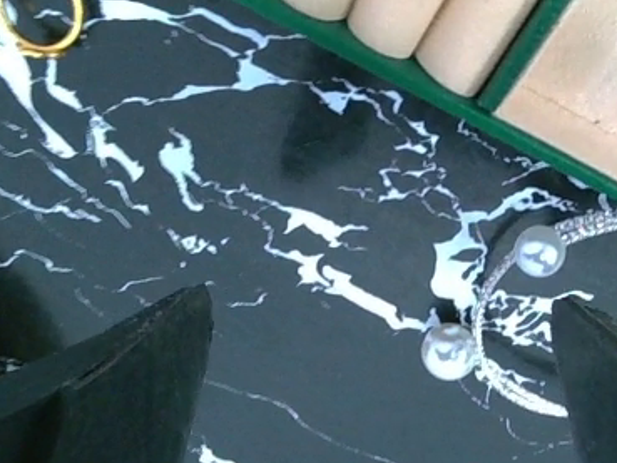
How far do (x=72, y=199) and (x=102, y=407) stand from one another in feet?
0.351

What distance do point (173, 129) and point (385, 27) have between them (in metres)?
0.071

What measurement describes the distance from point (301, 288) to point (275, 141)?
0.046m

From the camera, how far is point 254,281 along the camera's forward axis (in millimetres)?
193

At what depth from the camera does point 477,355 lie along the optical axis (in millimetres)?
175

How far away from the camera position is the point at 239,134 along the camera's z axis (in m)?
0.166

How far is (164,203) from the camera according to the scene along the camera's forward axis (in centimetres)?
18.5

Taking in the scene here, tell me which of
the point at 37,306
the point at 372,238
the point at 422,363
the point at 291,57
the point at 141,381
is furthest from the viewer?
the point at 37,306

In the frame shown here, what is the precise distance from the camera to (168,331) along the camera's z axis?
0.416 feet

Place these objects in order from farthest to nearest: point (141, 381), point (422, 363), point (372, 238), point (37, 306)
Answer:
1. point (37, 306)
2. point (422, 363)
3. point (372, 238)
4. point (141, 381)

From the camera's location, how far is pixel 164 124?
171mm

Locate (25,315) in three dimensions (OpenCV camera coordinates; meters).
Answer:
(-0.093, 0.028, 0.229)

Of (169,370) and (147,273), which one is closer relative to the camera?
(169,370)

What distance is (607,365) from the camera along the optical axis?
0.111 metres

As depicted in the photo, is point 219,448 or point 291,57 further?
point 219,448

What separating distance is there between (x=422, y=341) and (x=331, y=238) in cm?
4.2

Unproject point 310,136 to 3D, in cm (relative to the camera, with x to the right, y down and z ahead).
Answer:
(0.1, -2.3, 16.1)

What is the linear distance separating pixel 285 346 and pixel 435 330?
1.99 inches

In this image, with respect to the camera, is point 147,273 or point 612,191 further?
point 147,273

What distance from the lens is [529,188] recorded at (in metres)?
0.151

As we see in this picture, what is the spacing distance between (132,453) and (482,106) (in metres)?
0.086

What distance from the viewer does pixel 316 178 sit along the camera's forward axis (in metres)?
0.167

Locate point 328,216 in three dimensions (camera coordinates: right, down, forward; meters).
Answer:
(0.006, -0.004, 0.172)
